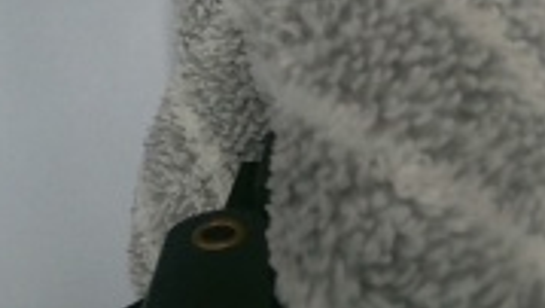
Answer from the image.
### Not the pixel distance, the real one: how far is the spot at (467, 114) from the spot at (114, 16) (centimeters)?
about 12.1cm

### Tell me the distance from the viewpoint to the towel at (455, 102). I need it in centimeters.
about 6.3cm

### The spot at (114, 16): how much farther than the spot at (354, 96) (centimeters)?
about 9.8cm

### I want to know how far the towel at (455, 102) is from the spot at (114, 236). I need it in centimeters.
about 9.7cm

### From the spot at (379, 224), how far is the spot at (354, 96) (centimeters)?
about 1.3cm

